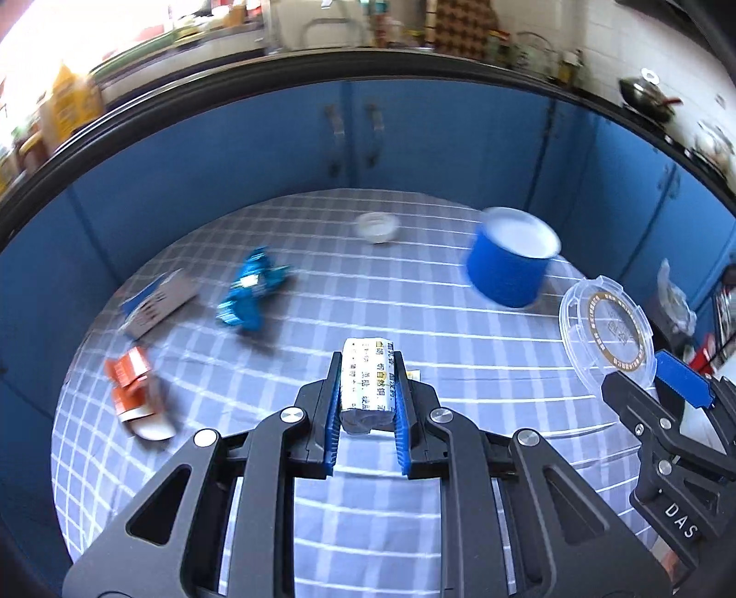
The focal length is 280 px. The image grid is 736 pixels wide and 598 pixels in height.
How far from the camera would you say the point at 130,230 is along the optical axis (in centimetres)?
24.9

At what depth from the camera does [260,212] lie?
317 mm

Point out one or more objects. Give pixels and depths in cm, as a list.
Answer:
- white packet (367,384): 9.1 cm

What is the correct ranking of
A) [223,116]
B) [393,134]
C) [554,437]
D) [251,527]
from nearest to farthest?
1. [251,527]
2. [554,437]
3. [223,116]
4. [393,134]

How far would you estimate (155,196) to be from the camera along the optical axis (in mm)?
250

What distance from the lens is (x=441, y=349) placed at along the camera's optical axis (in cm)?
19.3

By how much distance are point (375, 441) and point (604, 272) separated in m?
1.36

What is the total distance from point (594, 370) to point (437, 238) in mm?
196

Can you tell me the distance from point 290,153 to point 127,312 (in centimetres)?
27.0

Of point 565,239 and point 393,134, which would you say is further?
point 565,239

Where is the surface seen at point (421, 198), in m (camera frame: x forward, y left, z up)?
(0.330, -0.066, 0.120)

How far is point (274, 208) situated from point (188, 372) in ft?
0.72

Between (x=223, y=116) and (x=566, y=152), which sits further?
(x=566, y=152)

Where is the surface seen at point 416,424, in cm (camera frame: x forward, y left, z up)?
(7.4, -1.4, -3.6)

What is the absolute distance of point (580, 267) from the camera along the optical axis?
3.528 feet

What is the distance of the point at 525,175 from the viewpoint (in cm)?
73.2

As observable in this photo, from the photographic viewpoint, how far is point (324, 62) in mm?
267

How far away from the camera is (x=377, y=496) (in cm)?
12.9
